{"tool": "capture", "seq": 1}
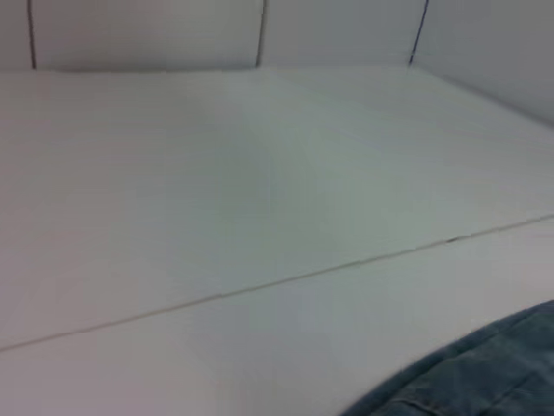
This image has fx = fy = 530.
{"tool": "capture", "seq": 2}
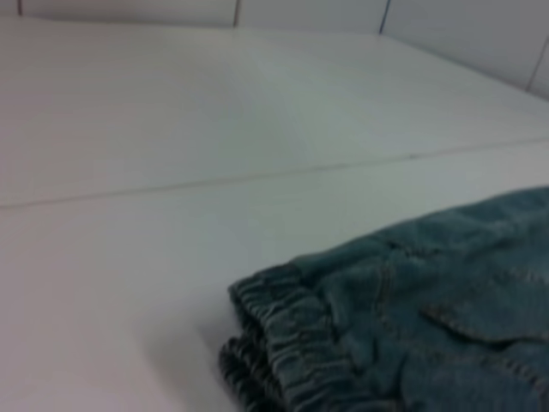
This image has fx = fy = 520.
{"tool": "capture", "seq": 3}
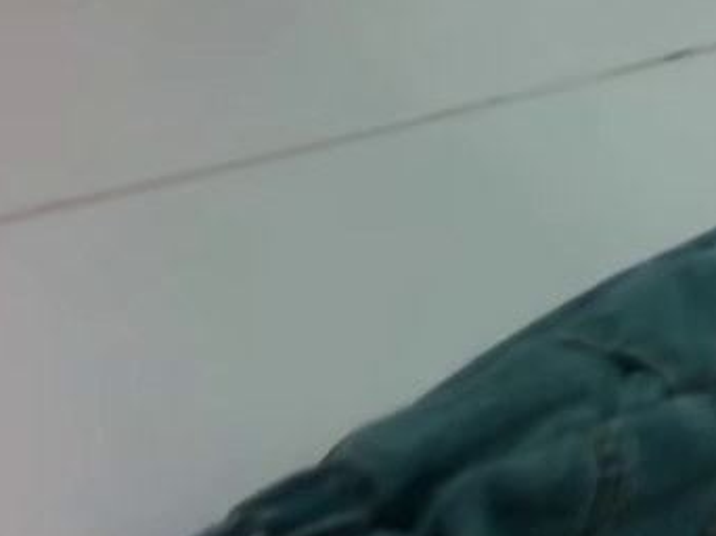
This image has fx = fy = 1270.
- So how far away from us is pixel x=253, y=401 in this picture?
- 32.2 cm
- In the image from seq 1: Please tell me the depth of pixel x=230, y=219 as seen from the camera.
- 50.7 cm
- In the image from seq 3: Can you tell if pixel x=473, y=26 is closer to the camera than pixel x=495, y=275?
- no
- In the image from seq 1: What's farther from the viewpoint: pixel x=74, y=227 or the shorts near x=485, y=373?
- pixel x=74, y=227
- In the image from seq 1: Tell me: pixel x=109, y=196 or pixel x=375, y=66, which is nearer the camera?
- pixel x=109, y=196
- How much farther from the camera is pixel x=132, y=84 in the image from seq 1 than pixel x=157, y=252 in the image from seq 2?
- 45.3 cm
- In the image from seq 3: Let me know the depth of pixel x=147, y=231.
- 38.7 cm
